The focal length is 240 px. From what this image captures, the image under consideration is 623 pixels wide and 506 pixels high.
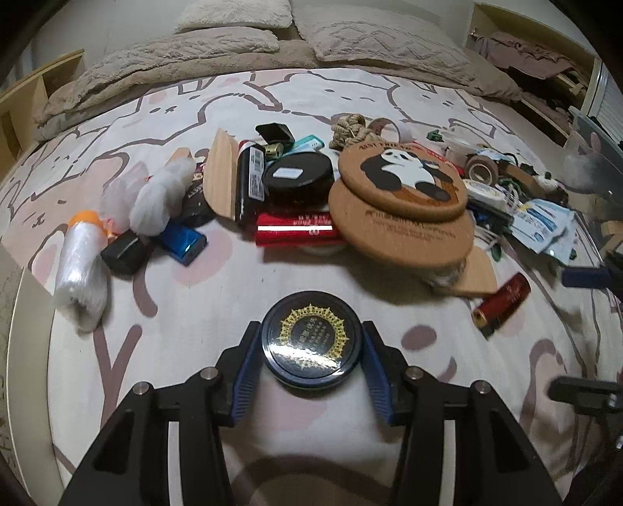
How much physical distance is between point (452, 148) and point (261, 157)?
23.5cm

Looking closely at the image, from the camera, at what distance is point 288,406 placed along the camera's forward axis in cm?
10.1

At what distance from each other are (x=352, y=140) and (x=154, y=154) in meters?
0.240

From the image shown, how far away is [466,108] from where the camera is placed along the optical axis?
1.398 ft

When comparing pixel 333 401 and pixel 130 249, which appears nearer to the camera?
pixel 333 401

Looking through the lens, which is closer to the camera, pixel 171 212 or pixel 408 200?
pixel 408 200

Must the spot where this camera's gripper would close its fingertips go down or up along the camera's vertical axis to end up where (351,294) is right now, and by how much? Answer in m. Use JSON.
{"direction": "up", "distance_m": 0.019}

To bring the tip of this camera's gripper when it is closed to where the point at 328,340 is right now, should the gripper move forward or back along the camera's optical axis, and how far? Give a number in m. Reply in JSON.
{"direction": "back", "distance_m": 0.028}

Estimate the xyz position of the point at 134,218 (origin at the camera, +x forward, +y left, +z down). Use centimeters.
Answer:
(12.3, 11.3, -3.2)

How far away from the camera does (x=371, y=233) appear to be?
121 mm

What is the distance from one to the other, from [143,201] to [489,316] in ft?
0.769

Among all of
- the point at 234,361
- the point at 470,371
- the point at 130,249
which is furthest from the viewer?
the point at 130,249

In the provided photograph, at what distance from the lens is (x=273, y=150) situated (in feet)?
0.608

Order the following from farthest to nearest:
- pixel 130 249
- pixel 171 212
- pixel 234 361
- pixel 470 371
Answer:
pixel 171 212
pixel 130 249
pixel 470 371
pixel 234 361

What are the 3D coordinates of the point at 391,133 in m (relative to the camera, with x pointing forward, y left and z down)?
(0.271, -0.111, -0.179)

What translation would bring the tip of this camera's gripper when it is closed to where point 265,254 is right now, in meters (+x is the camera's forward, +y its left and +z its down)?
(0.021, 0.028, -0.043)

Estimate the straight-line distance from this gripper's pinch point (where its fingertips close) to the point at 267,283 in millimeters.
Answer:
36

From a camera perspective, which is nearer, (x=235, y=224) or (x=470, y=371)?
(x=470, y=371)

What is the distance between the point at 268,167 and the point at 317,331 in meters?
0.118

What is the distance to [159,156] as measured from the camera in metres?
0.227

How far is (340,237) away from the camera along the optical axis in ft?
0.453

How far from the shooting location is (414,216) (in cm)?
12.4

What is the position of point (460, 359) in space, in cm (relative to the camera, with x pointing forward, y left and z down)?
(11.3, -8.9, 5.4)

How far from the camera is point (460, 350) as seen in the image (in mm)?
116

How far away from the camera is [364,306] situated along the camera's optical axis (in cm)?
13.3

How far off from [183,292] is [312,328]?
0.279ft

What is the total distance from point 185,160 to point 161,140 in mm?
168
